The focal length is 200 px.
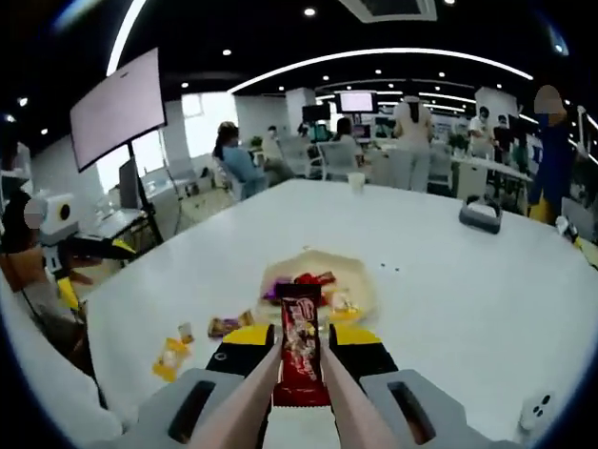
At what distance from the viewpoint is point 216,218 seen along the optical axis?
75.9 cm

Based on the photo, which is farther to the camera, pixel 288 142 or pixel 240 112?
pixel 240 112

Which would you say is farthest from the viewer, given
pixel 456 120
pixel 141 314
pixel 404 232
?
pixel 456 120

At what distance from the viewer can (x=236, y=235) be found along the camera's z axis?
60.4 centimetres

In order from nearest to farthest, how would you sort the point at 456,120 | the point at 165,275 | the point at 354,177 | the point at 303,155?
the point at 165,275 → the point at 354,177 → the point at 303,155 → the point at 456,120

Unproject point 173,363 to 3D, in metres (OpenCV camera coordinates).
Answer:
(-0.198, 0.215, 0.214)

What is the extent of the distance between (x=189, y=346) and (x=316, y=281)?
0.261 meters

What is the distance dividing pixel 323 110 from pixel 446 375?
3906 millimetres

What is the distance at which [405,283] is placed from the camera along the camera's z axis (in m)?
0.340

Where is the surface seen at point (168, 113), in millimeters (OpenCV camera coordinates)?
(-3093, -2632, 3494)

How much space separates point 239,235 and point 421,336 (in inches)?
21.26

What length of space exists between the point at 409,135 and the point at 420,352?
6.613 ft

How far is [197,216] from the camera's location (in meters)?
3.096

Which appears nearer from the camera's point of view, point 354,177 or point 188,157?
point 354,177

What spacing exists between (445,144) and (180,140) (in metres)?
5.199

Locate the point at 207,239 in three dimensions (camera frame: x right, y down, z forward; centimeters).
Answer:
(-29.5, 4.7, 60.0)

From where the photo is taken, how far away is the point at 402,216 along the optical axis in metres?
0.589

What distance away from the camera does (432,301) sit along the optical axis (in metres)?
0.284

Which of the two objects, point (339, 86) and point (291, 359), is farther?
point (339, 86)

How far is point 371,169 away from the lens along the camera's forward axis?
2.221m

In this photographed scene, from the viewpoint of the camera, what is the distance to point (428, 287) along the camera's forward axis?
31.6cm

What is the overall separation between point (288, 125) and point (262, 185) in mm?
5001

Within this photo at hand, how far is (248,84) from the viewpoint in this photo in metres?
4.210
